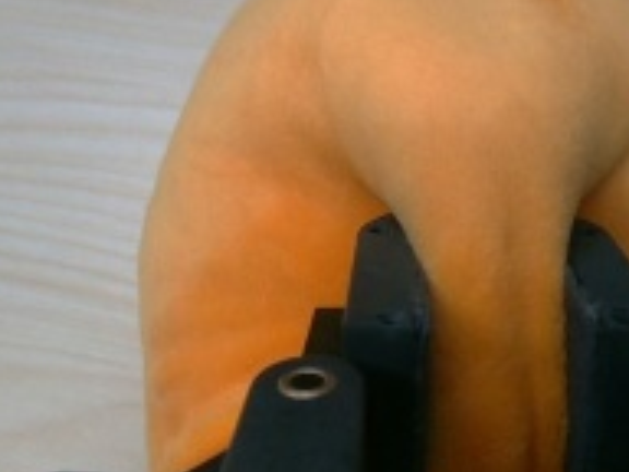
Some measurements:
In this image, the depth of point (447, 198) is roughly 8.5 cm.
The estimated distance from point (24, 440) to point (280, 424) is 17.5 cm.
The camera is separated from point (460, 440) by 8.4 cm.
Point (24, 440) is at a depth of 21.7 cm.
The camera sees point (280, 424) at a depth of 6.6 cm.
